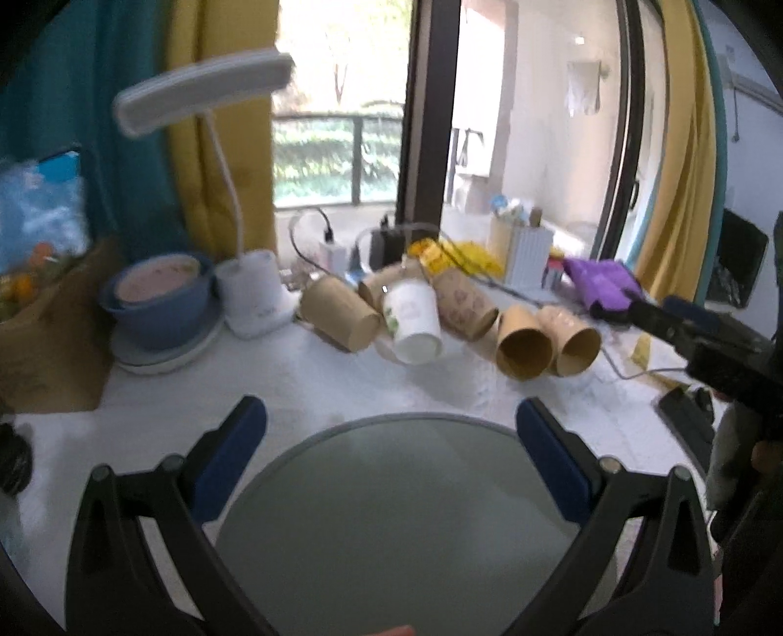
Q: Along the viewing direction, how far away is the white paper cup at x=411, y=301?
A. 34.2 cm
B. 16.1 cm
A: A. 34.2 cm
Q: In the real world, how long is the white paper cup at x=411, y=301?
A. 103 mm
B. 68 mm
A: A. 103 mm
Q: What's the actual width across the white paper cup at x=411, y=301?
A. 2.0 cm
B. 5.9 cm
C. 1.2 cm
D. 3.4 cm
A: B. 5.9 cm
